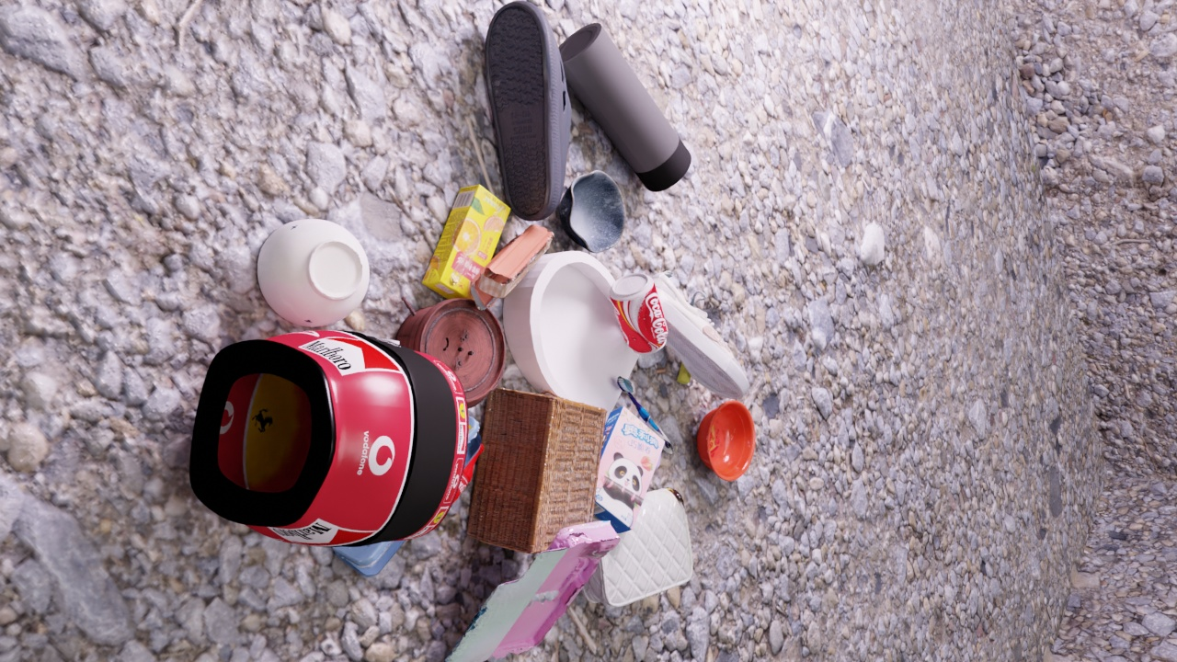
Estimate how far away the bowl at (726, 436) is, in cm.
137.4
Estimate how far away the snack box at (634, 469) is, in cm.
115.8
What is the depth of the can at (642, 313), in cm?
117.6
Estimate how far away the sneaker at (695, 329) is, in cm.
128.3
